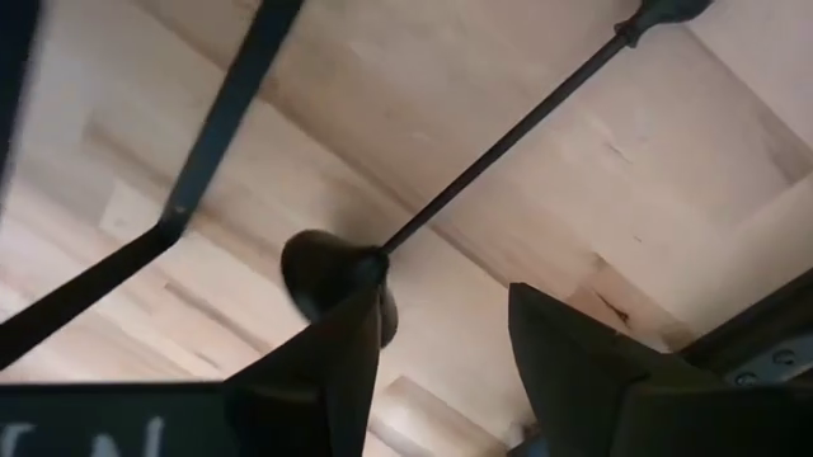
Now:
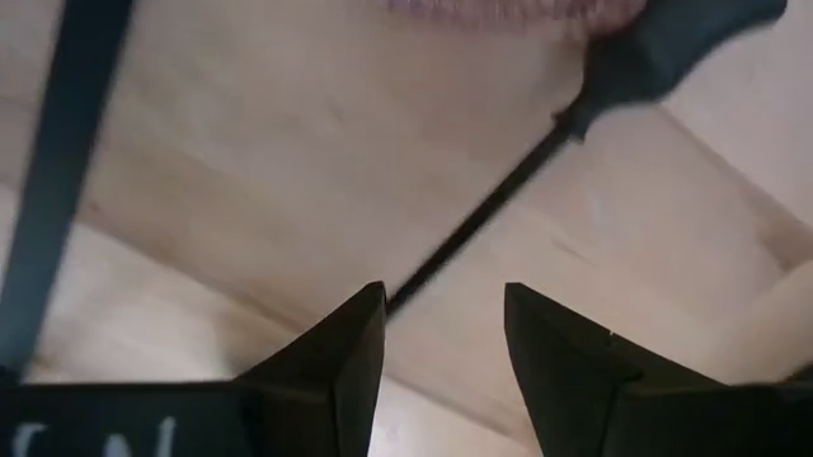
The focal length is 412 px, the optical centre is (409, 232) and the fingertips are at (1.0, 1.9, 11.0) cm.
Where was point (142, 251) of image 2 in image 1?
[296, 122]
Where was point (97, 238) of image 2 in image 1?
[269, 109]
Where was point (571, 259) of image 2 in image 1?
[611, 157]
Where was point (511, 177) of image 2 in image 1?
[576, 75]
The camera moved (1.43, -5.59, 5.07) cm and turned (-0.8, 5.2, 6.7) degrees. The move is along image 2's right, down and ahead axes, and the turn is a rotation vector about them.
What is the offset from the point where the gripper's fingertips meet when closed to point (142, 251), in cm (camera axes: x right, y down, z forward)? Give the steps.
Same point in image 1: (296, 122)
Lens distortion: small
Without the rotation = (296, 122) rotated by (0.8, -5.2, -6.7) degrees = (241, 129)
Disparity in y = 129 - 251 = -122 px
Pixels from centre = 129 - 232 = -103 px
Depth = (focal length * move down - pixels from centre * move ahead) / disparity = (412 * (-5.59) - (-103) * 5.07) / (-122) = (-2303.08 - (-522.21)) / (-122) = -1780.87 / (-122) = 14.6 cm
Right of the camera = (x - centre x) * depth / focal length = (142 - 409) * 14.6 / 412 = -9.5 cm
Down from the camera = (y - centre y) * depth / focal length = (251 - 232) * 14.6 / 412 = 0.7 cm
From the fingertips = (right, down, depth) - fingertips = (-9.5, 0.7, 14.6) - (1.0, 1.9, 11.0) = (-10.5, -1.2, 3.6) cm
Is that point where the fingertips would close? no
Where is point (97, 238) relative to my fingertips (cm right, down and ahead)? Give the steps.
Same point in image 1: (269, 109)
Lens distortion: small
Without the rotation = (269, 109) rotated by (0.8, -5.2, -6.7) degrees = (211, 118)
Disparity in y = 118 - 238 = -120 px
Pixels from centre = 118 - 232 = -114 px
Depth = (focal length * move down - pixels from centre * move ahead) / disparity = (412 * (-5.59) - (-114) * 5.07) / (-120) = (-2303.08 - (-577.98)) / (-120) = -1725.1 / (-120) = 14.4 cm
Right of the camera ≈ -11.1 cm
Down from the camera ≈ 0.2 cm
From the fingertips = (right, down, depth) - fingertips = (-11.1, 0.2, 14.4) - (1.0, 1.9, 11.0) = (-12.1, -1.7, 3.4) cm
Is that point where the fingertips would close? no
